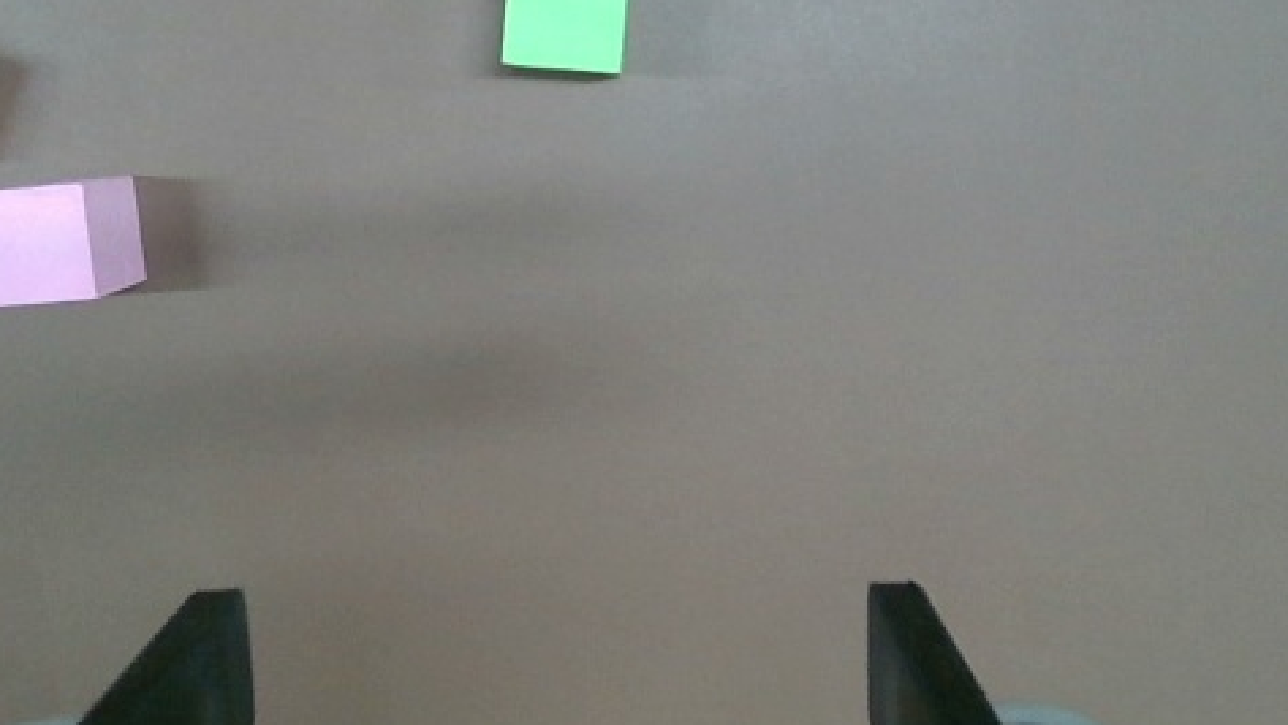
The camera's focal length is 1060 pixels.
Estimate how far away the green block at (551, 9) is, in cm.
54.3
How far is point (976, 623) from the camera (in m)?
0.644
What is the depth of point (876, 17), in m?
0.596
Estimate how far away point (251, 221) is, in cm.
61.0
